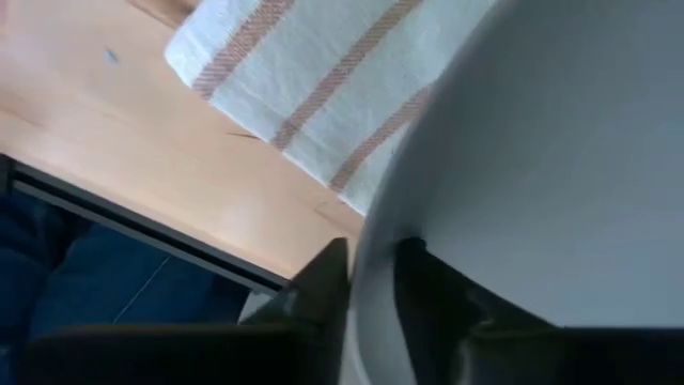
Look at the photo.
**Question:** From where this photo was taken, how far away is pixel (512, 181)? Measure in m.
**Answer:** 0.11 m

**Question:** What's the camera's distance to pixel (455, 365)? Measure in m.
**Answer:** 0.06 m

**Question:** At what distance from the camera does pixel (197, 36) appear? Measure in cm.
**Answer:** 11 cm

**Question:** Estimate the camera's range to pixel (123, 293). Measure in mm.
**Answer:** 429 mm

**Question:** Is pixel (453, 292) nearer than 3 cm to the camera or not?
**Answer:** no

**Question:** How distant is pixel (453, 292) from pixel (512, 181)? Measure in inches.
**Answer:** 2 in

